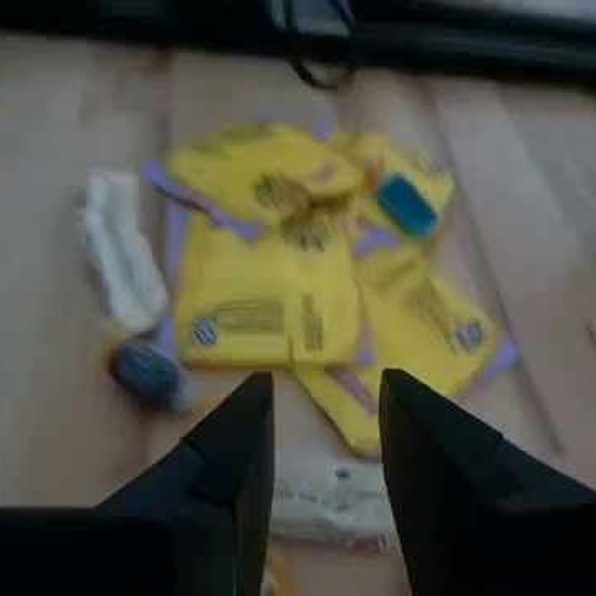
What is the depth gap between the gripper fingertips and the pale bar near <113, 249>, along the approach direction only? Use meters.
0.100

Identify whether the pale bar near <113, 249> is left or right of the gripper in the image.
left

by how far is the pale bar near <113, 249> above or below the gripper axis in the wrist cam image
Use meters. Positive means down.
-0.003

